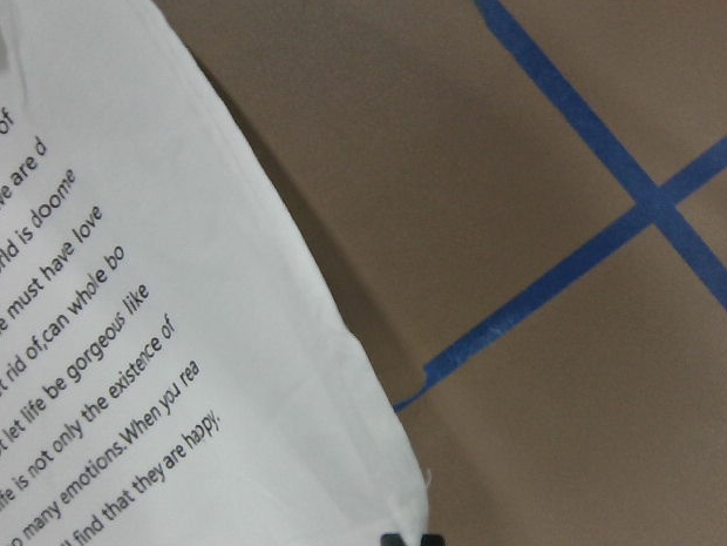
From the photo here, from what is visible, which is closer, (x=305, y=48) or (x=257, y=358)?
(x=257, y=358)

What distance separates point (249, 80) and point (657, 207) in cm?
18.4

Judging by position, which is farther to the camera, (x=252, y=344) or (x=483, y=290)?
(x=483, y=290)

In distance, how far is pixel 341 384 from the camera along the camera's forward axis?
19.7 cm

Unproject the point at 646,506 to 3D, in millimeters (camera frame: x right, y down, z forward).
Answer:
(121, 100, 231)

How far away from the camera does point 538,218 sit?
22.8 centimetres

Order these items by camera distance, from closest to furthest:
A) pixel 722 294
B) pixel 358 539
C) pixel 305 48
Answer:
pixel 358 539 → pixel 722 294 → pixel 305 48

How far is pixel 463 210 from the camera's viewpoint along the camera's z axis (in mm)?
234

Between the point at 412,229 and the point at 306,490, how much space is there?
0.116m

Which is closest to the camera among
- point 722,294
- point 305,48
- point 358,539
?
point 358,539

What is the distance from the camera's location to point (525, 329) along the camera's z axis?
0.234 m

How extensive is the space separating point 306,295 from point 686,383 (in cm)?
16.1

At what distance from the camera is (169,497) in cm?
22.7

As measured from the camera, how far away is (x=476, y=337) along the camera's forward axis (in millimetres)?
239

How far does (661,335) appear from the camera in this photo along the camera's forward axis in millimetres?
223

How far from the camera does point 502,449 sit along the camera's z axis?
0.241 meters

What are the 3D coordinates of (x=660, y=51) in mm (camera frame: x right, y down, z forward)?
(117, -88, 213)

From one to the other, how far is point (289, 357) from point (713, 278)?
6.78 inches

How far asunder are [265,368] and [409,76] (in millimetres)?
136

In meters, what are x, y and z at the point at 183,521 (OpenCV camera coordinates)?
(-0.075, 0.104, 0.227)

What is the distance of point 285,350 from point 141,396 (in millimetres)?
70

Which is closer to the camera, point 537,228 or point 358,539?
point 358,539

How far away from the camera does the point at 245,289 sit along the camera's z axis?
8.33 inches
